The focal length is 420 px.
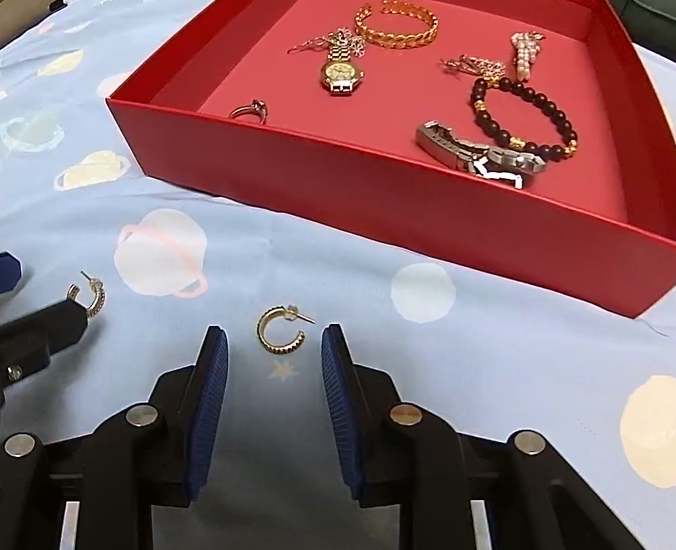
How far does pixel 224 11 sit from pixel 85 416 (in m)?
0.212

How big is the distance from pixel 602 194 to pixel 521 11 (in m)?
0.173

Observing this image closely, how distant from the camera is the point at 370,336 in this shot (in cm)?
14.4

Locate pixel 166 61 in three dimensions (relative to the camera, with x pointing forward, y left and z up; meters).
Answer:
(0.163, 0.078, 0.099)

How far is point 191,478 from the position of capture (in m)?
0.069

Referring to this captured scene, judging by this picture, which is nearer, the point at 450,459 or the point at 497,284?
the point at 450,459

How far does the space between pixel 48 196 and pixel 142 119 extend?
0.086 meters

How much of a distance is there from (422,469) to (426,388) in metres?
0.068

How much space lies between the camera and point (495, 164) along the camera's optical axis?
16.6cm

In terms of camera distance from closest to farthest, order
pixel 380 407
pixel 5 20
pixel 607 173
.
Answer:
pixel 380 407, pixel 607 173, pixel 5 20

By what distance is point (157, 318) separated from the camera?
147 millimetres

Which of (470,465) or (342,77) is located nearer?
(470,465)

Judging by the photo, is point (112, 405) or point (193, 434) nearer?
point (193, 434)

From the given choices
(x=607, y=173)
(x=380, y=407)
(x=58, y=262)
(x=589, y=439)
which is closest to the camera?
(x=380, y=407)

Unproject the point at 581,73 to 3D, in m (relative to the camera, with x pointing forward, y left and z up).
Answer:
(0.224, -0.174, 0.128)

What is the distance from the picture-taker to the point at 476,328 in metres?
0.145

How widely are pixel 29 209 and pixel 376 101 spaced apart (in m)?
0.195

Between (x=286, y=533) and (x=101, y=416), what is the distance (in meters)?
0.077

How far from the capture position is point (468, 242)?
14.1 centimetres

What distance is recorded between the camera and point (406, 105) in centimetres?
20.3

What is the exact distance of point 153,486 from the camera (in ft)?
0.213

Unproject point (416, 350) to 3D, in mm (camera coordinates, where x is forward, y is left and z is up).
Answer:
(142, -28, -26)

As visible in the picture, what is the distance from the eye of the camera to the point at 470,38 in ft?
0.785
